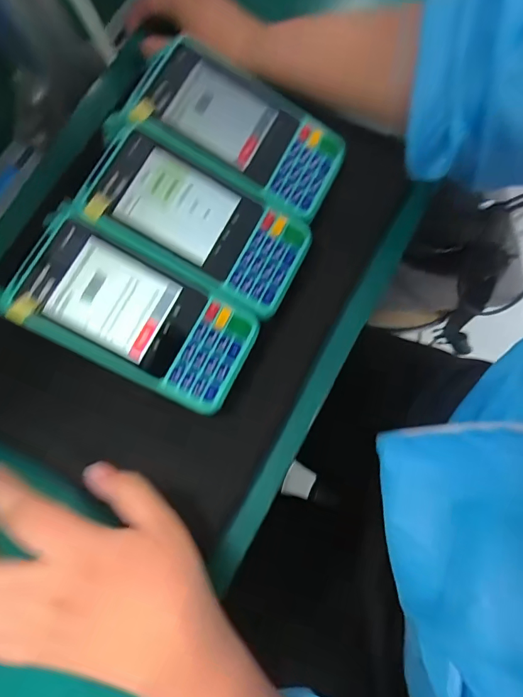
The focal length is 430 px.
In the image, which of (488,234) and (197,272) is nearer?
(197,272)

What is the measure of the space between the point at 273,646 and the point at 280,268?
0.346m

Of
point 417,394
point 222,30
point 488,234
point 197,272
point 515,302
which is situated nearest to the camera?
point 197,272

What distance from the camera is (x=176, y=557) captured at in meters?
0.232

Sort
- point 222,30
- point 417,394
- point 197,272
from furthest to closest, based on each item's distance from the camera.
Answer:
1. point 417,394
2. point 222,30
3. point 197,272

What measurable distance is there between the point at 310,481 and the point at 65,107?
478mm

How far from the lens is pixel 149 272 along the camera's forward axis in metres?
0.279

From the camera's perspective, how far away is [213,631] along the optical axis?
8.74 inches

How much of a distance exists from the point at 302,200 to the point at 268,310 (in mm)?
85

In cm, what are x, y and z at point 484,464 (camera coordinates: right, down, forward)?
(10.1, 5.2, 19.5)

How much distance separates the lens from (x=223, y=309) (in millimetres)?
288

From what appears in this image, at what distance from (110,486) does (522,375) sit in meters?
0.233

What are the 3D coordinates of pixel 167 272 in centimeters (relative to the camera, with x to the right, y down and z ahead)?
(-6.1, -4.9, 28.2)

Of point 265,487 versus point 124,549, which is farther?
point 265,487

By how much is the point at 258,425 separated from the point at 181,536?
0.093 meters

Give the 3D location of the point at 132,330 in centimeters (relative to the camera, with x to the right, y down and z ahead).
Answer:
(-8.2, -1.1, 27.3)

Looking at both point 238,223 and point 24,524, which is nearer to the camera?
point 24,524

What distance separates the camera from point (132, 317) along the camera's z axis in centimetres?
27.4

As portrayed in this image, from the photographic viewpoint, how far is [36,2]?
0.975ft

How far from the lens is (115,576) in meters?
0.215

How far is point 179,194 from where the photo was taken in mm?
288

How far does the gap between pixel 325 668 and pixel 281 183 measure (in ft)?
1.365

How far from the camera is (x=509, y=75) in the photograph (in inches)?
9.01
